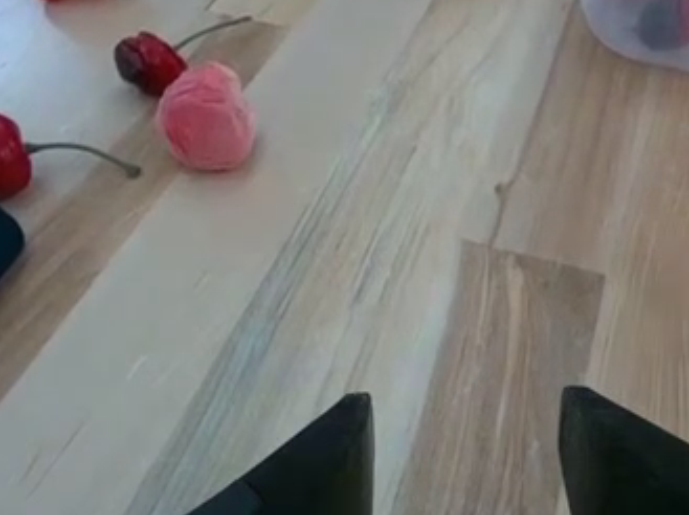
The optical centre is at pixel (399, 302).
In centimeters, what is the displacement from the camera's optical center to the pink ball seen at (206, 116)? Use the axes x right, y up, z backward.

(-5.6, 5.4, -19.6)

